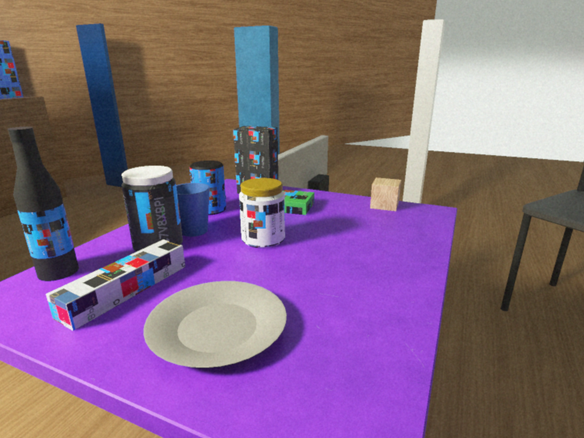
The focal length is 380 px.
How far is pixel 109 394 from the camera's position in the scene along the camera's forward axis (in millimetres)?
388

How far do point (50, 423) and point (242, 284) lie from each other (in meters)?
0.968

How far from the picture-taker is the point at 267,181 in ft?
2.319

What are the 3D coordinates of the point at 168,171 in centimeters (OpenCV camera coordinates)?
(-21.2, -8.1, 65.7)

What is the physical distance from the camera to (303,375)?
412mm

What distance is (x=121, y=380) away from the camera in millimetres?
405

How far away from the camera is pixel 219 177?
33.13 inches

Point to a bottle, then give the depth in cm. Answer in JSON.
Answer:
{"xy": [41, 211], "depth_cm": 55.6}

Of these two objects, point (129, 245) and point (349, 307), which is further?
point (129, 245)

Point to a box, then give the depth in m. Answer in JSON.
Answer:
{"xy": [114, 284], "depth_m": 0.521}

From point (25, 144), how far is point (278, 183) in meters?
0.387

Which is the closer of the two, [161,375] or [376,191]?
[161,375]

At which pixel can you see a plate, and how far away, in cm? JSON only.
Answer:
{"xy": [214, 324], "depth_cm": 48.7}

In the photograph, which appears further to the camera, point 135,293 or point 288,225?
point 288,225

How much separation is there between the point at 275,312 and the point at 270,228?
0.218 meters

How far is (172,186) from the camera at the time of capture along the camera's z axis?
0.659 meters

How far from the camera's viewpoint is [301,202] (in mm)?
853

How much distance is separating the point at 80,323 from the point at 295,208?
1.616 feet

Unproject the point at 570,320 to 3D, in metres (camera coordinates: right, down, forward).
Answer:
(1.121, 0.409, 1.552)

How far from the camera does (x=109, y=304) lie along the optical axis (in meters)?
0.520
